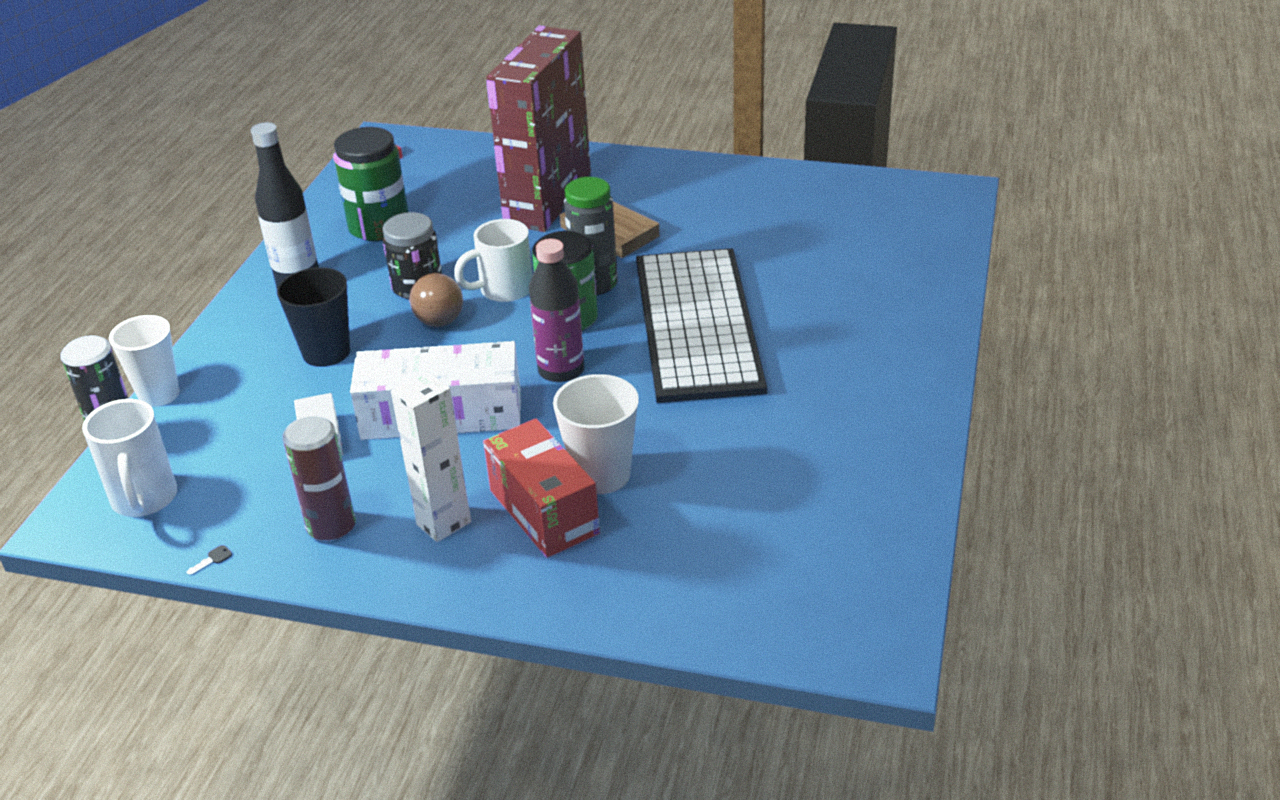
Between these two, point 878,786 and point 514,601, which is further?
point 878,786

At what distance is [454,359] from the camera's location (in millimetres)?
1625

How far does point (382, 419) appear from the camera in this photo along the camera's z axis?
63.48 inches

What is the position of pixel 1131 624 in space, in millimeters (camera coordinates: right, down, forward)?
(812, 371, 2353)

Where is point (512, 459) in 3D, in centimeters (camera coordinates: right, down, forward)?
(-13.2, 6.2, 148.0)

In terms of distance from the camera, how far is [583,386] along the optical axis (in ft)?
5.039

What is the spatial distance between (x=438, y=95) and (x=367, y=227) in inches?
83.75

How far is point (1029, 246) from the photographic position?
10.669 ft

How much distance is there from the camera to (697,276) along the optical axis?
6.014 ft

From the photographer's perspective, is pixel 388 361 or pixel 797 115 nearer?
pixel 388 361

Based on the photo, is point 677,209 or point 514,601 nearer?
point 514,601

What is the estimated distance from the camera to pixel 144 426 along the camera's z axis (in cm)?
149.6

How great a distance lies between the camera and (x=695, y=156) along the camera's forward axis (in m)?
2.113

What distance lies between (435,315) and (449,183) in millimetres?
385

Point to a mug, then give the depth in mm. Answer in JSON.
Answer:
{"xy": [130, 459], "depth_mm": 1496}

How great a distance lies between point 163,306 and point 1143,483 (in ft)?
6.929

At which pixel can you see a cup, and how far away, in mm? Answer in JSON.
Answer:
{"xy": [320, 321], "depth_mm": 1690}

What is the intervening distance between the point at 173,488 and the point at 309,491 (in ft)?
0.679

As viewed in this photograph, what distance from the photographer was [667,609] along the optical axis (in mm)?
1405
